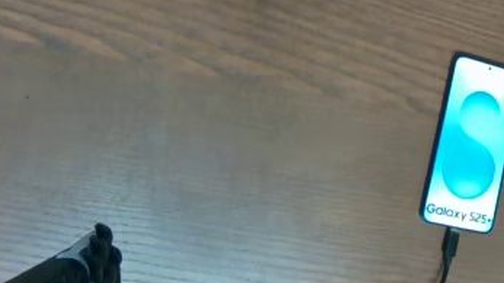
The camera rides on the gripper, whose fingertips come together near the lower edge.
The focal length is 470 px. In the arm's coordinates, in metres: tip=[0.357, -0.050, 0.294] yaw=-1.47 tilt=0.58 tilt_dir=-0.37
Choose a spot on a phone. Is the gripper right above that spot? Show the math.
Phone: pixel (462, 186)
Where the gripper would land: (214, 165)
Offset right in the image ≈ 0.224 m
Offset up in the image ≈ -0.021 m
Image right, in the arm's axes = (cos(yaw), sin(yaw)) = (cos(-1.47), sin(-1.47)) = (0.101, -0.995)
Image up, in the arm's axes = (-sin(yaw), cos(yaw)) = (0.995, 0.101)
Move = offset right × image right + offset up × image up = 0.224 × (0.101, -0.995) + (-0.021) × (0.995, 0.101) = (0.002, -0.225) m
New position = tip + move = (0.357, -0.050) + (0.002, -0.225) = (0.359, -0.275) m
Length of the move = √(0.002² + (-0.225)²) = 0.225 m
Lined up (within 0.02 m)? 0.225 ≥ 0.02, so no
